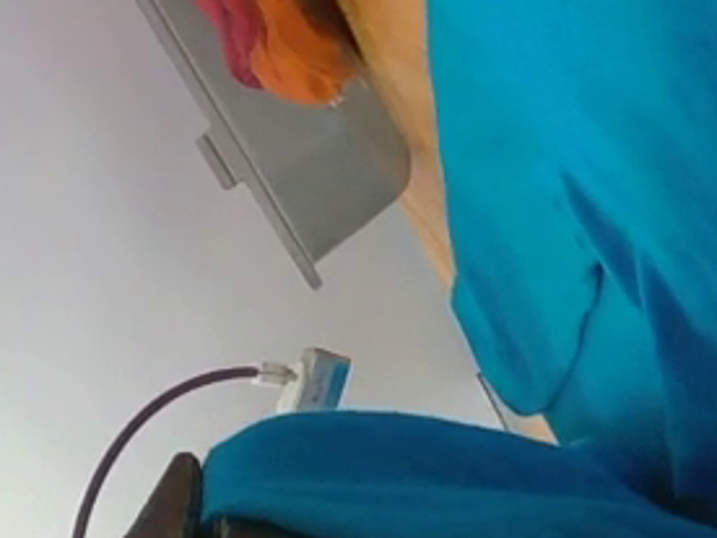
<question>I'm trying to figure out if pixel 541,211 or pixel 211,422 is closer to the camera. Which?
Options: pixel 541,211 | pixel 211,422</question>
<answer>pixel 541,211</answer>
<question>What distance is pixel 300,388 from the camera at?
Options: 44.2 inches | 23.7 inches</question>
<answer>23.7 inches</answer>
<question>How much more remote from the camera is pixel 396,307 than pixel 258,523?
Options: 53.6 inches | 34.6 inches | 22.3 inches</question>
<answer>34.6 inches</answer>
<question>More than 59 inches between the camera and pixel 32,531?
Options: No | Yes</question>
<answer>No</answer>
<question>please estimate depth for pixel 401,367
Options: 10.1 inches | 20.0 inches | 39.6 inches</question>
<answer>39.6 inches</answer>
